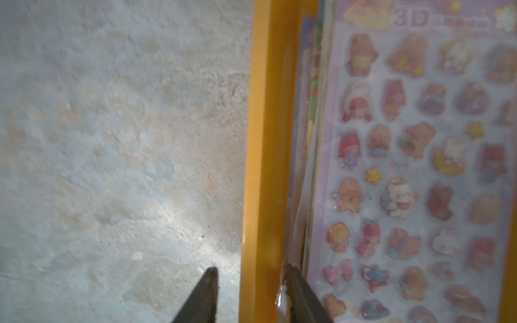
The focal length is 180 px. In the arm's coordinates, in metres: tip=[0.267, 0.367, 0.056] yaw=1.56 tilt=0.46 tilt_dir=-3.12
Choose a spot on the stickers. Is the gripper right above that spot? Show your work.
Stickers: pixel (406, 154)
Spot straight below the gripper: (252, 273)
Offset right in the picture ≈ 0.084 m
Offset up in the picture ≈ 0.058 m
Picture right, in the arm's axes = (cos(yaw), sin(yaw)) = (cos(1.56), sin(1.56)) = (0.011, 1.000)
Picture up, in the arm's axes = (-sin(yaw), cos(yaw)) = (-1.000, 0.011)
Move = offset right × picture right + offset up × picture up = 0.084 × (0.011, 1.000) + 0.058 × (-1.000, 0.011) = (-0.057, 0.085) m
Goal = tip + move = (0.267, 0.367) + (-0.057, 0.085) = (0.210, 0.452) m
Distance to move = √((-0.057)² + 0.085²) = 0.102 m
Lined up (within 0.02 m)? 0.102 ≥ 0.02, so no
